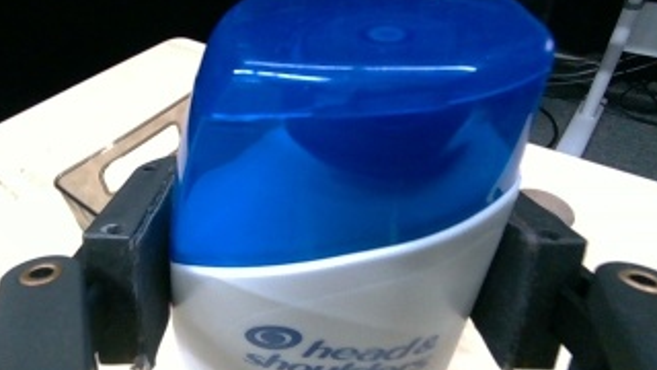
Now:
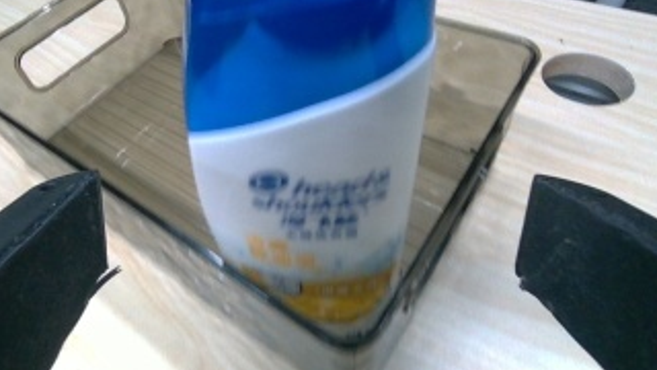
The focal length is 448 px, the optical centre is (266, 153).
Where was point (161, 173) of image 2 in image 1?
hidden
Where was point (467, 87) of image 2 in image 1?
hidden
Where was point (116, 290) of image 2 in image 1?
[170, 361]
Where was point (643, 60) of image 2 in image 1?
[580, 196]
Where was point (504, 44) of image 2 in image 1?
hidden
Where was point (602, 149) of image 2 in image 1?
hidden
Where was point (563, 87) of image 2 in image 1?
hidden
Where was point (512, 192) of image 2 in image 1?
hidden
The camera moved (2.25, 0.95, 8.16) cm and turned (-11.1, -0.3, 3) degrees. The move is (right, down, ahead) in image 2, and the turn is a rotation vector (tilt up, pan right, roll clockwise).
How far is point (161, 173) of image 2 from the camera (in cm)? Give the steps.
Same point in image 1: hidden, so can't triangulate
Depth ≈ 27.3 cm
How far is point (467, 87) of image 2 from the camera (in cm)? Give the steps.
Same point in image 1: hidden, so can't triangulate
Depth ≈ 23.9 cm
